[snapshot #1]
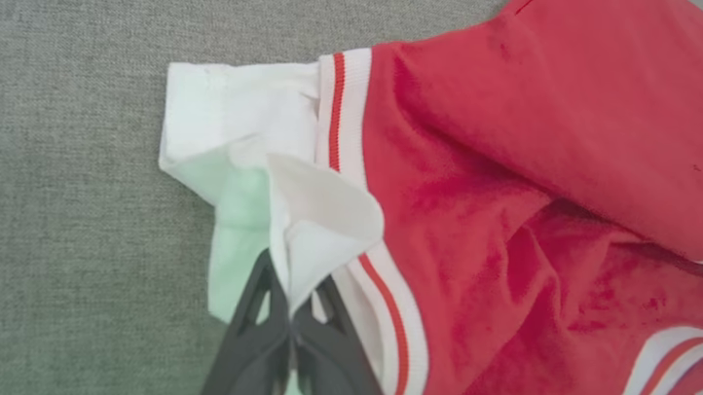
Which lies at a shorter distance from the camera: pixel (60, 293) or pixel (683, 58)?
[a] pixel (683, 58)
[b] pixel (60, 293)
b

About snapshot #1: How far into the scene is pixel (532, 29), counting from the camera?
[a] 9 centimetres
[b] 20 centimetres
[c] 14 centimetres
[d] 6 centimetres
b

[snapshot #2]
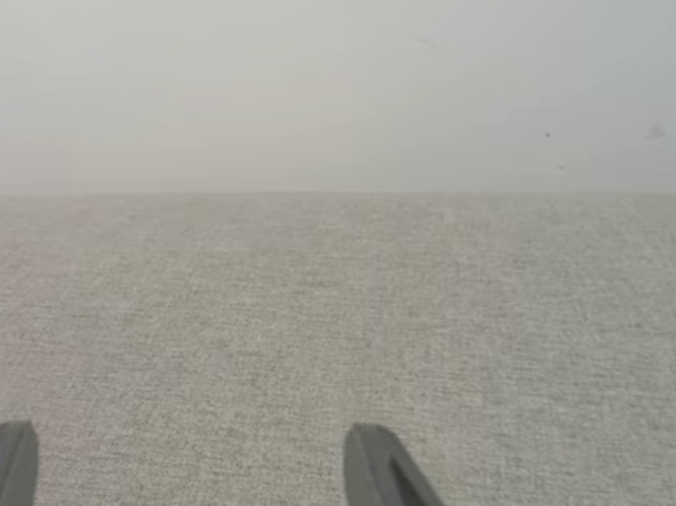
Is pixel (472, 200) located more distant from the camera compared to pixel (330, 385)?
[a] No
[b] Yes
b

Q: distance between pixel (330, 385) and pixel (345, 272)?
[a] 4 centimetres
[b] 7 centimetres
b

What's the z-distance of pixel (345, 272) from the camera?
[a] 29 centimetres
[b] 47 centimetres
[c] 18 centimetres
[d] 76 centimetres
a

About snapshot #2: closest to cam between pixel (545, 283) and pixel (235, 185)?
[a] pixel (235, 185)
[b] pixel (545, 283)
b

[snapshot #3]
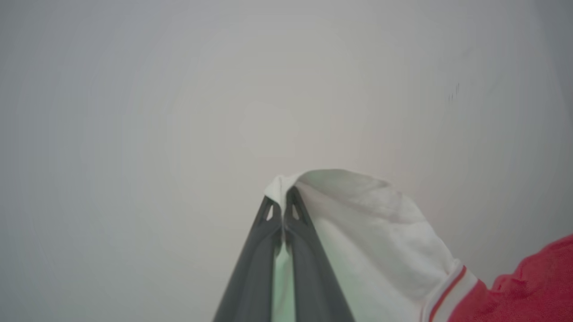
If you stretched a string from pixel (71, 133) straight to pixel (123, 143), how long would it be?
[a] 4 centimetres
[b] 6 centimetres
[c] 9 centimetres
c

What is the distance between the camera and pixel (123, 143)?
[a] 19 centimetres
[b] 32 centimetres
b

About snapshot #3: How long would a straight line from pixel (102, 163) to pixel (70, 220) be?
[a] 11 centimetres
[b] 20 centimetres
a

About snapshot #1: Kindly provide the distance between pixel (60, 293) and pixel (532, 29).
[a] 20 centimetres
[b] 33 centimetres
a

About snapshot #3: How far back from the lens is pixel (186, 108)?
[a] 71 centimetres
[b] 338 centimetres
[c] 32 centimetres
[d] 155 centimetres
c

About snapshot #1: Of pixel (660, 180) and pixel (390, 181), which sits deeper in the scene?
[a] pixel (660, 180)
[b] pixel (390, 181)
a

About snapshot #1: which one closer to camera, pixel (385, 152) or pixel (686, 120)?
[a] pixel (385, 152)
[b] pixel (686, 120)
a

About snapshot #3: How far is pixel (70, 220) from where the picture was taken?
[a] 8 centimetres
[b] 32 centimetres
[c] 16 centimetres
b

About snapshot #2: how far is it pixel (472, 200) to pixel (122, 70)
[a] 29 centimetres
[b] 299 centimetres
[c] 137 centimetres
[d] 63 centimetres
a

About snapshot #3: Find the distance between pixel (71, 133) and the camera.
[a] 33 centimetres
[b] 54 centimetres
a

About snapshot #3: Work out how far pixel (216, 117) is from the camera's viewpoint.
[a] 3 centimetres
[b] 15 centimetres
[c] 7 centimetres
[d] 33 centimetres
d

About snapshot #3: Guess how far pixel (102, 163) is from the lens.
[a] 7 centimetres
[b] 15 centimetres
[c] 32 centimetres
c

